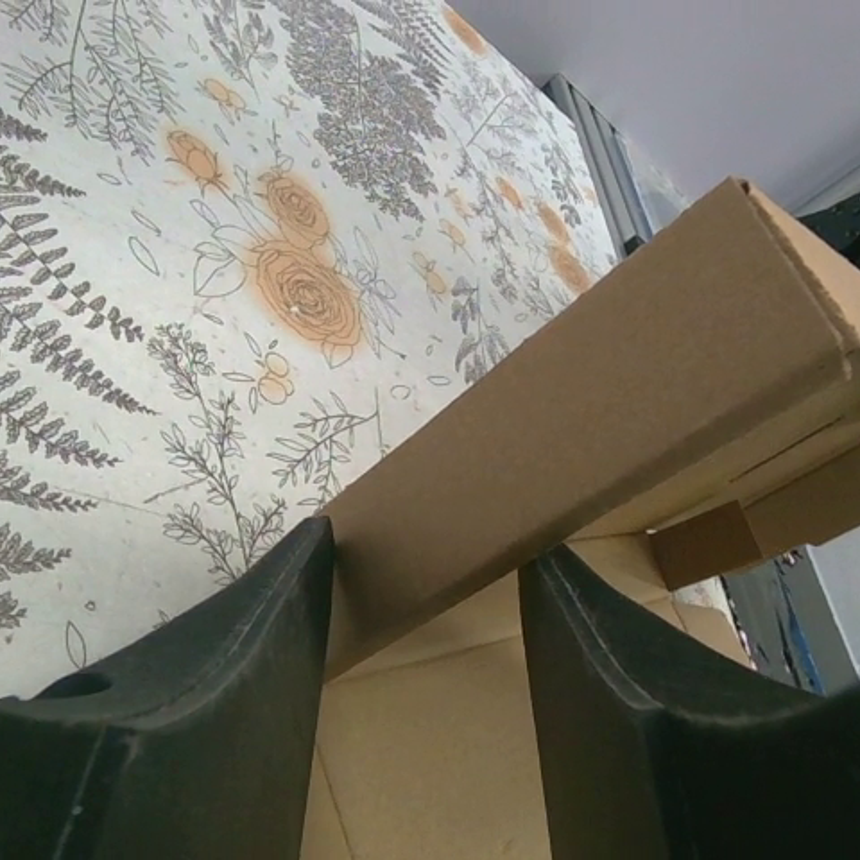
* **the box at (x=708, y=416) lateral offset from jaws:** 37 mm to the right
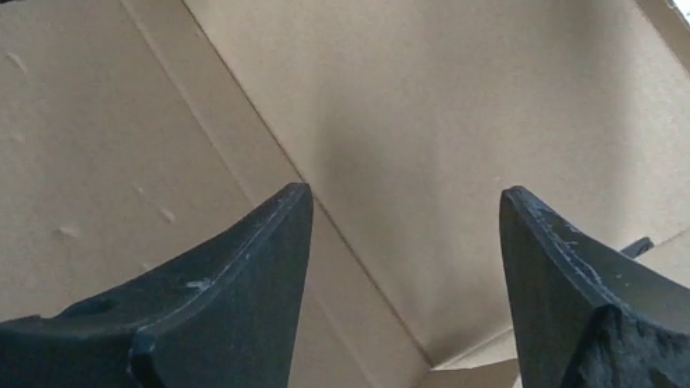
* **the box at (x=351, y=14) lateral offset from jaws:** 20 mm to the left
